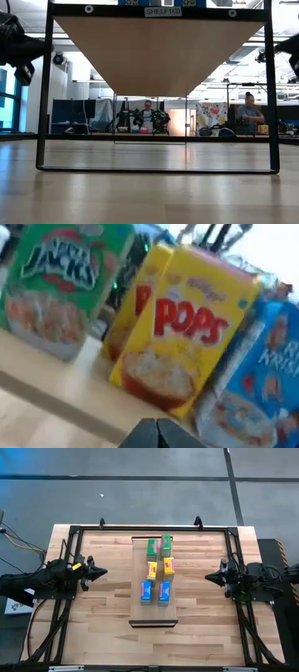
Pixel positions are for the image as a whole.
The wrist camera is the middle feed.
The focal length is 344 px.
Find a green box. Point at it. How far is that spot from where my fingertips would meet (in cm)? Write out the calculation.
Where the fingertips would meet: pixel (159, 435), depth ≈ 11.0 cm
Green box: pixel (65, 273), depth ≈ 27.1 cm
Forward = object depth − fingertip depth = 27.1 − 11.0 = 16.1 cm
Right of the fingertips ≈ -6.0 cm
Down from the fingertips ≈ -10.0 cm
Total distance = √(forward² + right² + down²) = √(16.1² + (-6.0)² + (-10.0)²) = 19.9 cm
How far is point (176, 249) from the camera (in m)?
0.264
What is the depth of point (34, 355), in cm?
26.9
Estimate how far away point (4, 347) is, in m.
0.256
